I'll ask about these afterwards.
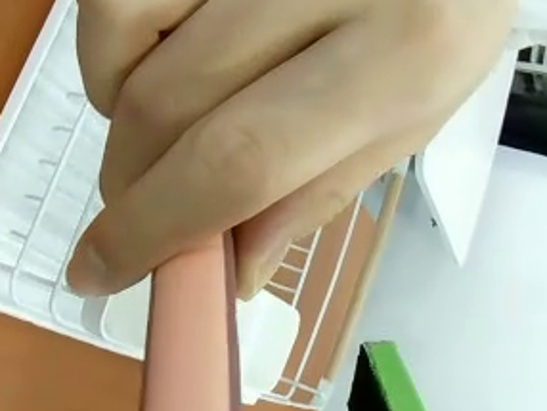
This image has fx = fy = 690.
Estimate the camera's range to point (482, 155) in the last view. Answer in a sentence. Seen from the camera, point (482, 155) in the last view lies at a depth of 151 cm.
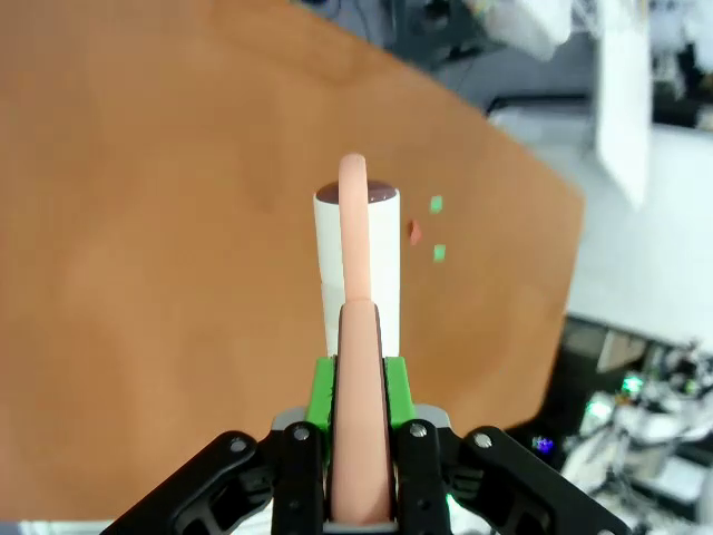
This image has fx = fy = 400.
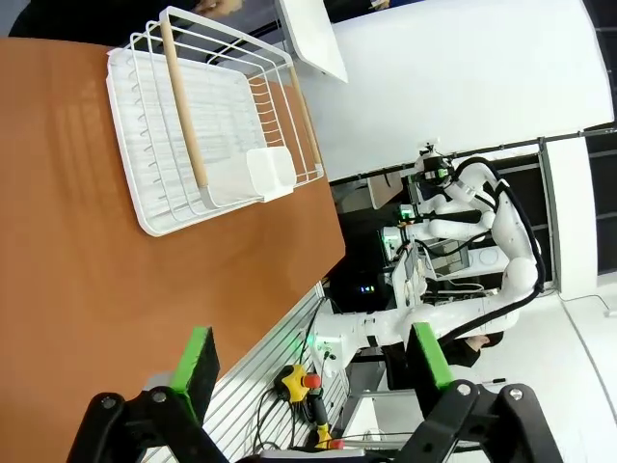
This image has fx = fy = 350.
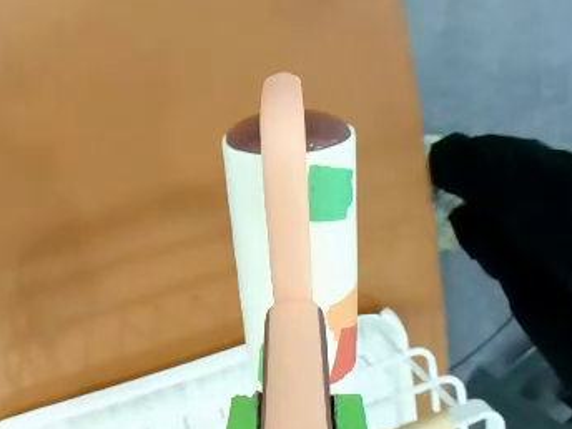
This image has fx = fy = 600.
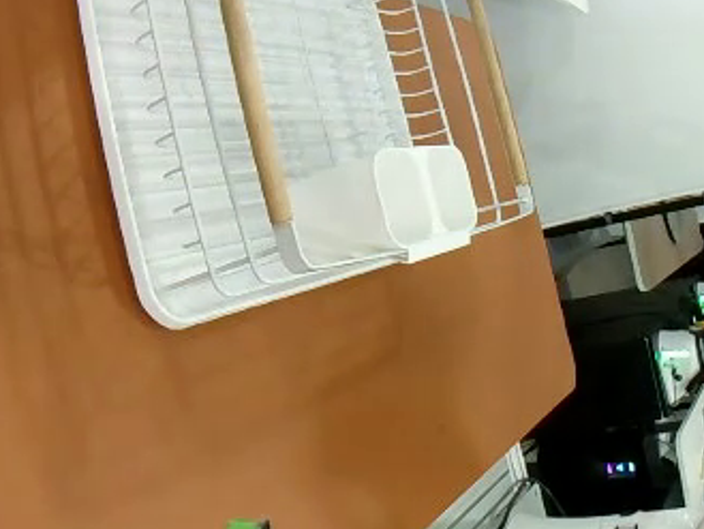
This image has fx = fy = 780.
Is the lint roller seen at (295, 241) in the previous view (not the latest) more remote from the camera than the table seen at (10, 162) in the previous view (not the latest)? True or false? false
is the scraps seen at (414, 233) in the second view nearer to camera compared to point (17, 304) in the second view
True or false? false
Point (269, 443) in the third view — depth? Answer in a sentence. Point (269, 443) in the third view appears at a camera distance of 76 cm.
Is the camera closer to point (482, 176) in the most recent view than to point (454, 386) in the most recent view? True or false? false
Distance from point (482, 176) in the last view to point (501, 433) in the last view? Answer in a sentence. From point (501, 433) in the last view to point (482, 176) in the last view it is 35 cm.
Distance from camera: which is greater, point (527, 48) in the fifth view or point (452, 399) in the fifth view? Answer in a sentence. From the camera's viewpoint, the farther of point (527, 48) in the fifth view and point (452, 399) in the fifth view is point (527, 48) in the fifth view.
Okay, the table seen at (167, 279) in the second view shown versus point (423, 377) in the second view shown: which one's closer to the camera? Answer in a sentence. Of the two, the table seen at (167, 279) in the second view shown and point (423, 377) in the second view shown, the one nearest the camera is the table seen at (167, 279) in the second view shown.
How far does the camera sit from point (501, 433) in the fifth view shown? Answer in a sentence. The image puts point (501, 433) in the fifth view shown at a depth of 93 cm.
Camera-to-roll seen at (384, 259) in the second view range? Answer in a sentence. Judging by eye, the roll seen at (384, 259) in the second view is 18 cm from the camera.
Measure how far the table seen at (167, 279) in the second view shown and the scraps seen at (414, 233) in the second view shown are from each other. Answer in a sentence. distance from the table seen at (167, 279) in the second view shown to the scraps seen at (414, 233) in the second view shown is roughly 31 cm
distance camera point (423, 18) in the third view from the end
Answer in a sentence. The z-distance from the camera to point (423, 18) in the third view from the end is 139 cm.
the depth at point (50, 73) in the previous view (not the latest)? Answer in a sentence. Point (50, 73) in the previous view (not the latest) has a depth from the camera of 33 cm.
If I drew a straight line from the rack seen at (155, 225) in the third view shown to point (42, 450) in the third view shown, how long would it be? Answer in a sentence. A straight line from the rack seen at (155, 225) in the third view shown to point (42, 450) in the third view shown would be 36 cm long.
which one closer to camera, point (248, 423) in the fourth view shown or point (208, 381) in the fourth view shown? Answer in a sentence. Of point (248, 423) in the fourth view shown and point (208, 381) in the fourth view shown, the camera is closer to point (248, 423) in the fourth view shown.
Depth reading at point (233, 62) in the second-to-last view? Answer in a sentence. The distance from the camera to point (233, 62) in the second-to-last view comes out to 36 cm.
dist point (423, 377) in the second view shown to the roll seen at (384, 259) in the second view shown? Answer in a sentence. distance from point (423, 377) in the second view shown to the roll seen at (384, 259) in the second view shown is roughly 46 cm
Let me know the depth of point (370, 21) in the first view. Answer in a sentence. Point (370, 21) in the first view is at a depth of 15 cm.
